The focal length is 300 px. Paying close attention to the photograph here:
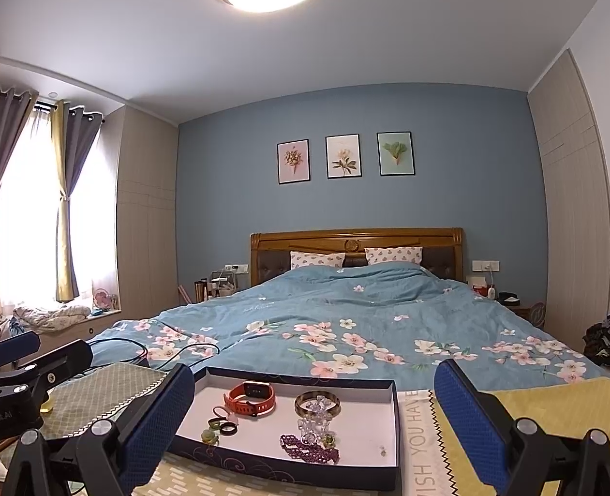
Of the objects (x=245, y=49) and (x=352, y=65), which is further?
(x=352, y=65)

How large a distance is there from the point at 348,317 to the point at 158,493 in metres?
0.965

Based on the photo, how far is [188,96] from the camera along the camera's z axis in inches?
95.44

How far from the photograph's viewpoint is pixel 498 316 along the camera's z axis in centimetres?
102.8

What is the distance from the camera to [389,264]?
2068 millimetres

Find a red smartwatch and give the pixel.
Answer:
[250,400]

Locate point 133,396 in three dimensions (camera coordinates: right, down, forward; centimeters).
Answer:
(-27.8, 22.6, 37.4)

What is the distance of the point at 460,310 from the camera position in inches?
47.18

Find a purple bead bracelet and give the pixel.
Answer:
(309, 451)

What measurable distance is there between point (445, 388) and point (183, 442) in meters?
0.276

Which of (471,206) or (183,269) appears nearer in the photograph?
(471,206)

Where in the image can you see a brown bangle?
(316,402)

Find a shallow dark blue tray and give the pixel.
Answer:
[394,439]

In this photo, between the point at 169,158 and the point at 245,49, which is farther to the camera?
the point at 169,158

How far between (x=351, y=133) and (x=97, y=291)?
8.837 ft

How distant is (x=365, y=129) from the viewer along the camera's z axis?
8.028 ft

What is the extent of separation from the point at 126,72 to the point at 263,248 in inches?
78.59

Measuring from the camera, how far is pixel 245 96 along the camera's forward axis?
102.76 inches

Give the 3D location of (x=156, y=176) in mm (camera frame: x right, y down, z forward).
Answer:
(-1509, -767, 2718)

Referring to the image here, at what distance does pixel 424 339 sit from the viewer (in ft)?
2.989

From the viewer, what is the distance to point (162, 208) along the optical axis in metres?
2.815
